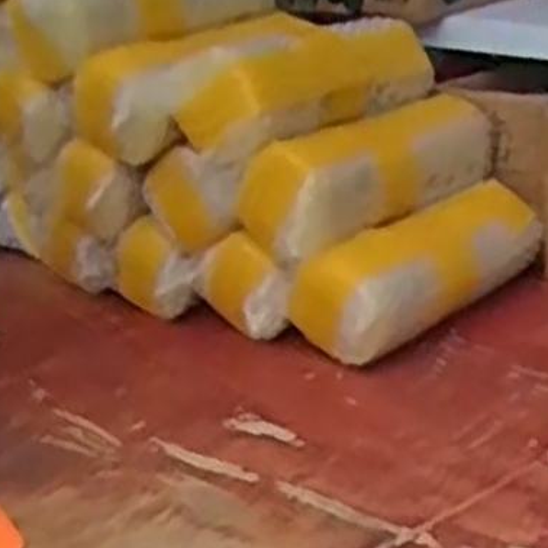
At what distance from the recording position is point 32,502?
29.04 inches

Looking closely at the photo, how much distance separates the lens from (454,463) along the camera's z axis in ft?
2.439

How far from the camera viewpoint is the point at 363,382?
2.859 feet

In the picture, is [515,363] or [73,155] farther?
[73,155]

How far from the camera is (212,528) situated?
0.698 metres

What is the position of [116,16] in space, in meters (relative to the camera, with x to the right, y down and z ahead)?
(-0.135, -0.221, 0.997)

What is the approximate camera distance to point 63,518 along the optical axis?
2.352 feet

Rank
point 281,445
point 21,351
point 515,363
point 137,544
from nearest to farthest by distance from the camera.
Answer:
point 137,544 < point 281,445 < point 515,363 < point 21,351

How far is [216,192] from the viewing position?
3.015 feet

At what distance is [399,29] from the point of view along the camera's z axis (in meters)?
1.017

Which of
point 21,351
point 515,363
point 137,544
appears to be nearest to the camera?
point 137,544

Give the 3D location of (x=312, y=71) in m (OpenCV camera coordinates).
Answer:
(0.031, -0.162, 0.932)

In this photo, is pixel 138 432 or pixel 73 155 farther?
pixel 73 155

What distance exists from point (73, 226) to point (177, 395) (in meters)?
0.233

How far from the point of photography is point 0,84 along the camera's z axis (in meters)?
1.030

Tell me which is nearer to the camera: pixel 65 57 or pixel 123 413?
pixel 123 413

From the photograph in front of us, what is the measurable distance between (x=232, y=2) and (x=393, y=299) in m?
0.365

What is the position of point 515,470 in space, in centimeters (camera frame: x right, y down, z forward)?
(15.2, 12.4, 72.4)

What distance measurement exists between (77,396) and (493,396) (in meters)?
0.322

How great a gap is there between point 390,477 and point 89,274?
426mm

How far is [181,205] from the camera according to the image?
0.953 meters

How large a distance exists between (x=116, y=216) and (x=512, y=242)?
34.0 centimetres

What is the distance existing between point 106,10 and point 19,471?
0.414 metres
